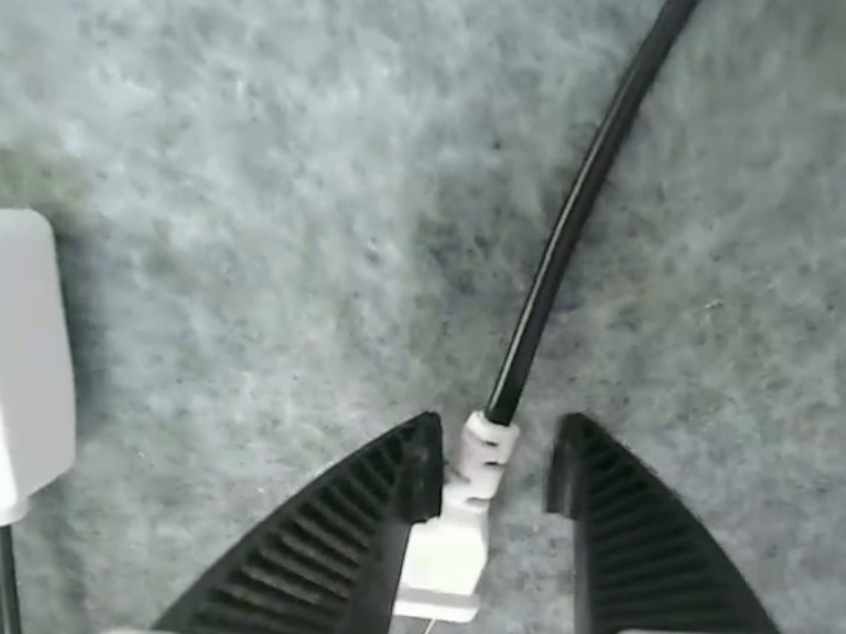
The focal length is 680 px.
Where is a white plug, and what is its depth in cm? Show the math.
Position in the image: (38, 422)
Opposite edges: (37, 214), (37, 490)
Span in the image = 490 - 214 = 276 px
Actual span ≈ 5.0 cm
Depth = focal length · actual span / span in the image = 680 · 5.0 / 276 = 12.3 cm
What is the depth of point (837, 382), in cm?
12.3
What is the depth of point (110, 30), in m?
0.12
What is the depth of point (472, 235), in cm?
12.2
